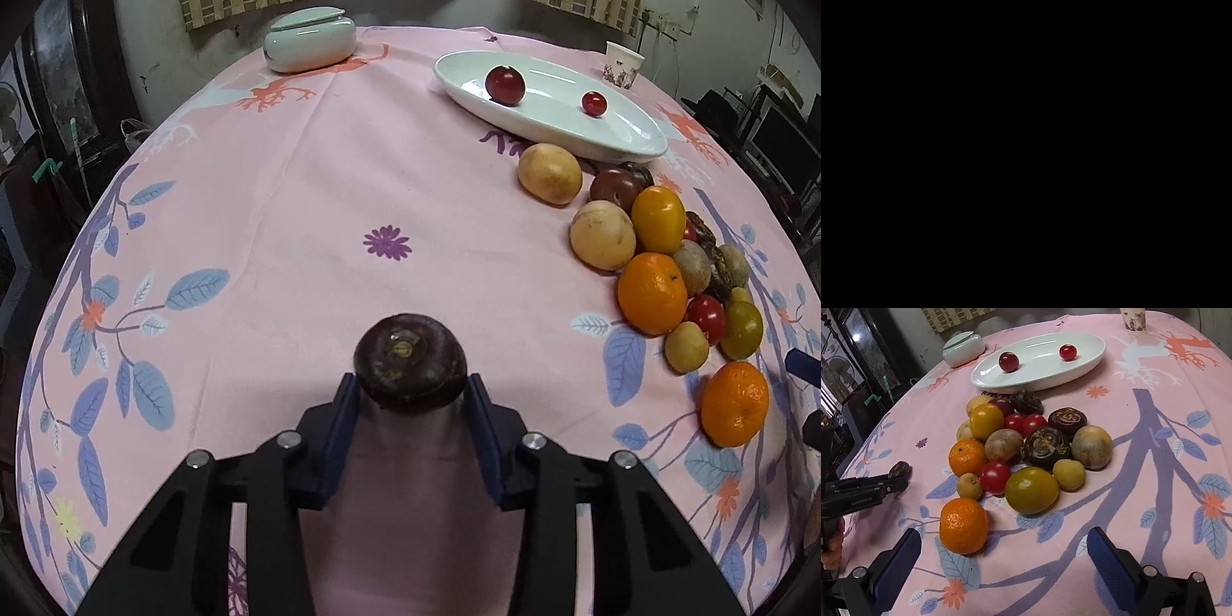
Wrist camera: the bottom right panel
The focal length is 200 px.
In camera coordinates, the orange at [963, 526] has a depth of 6 inches.
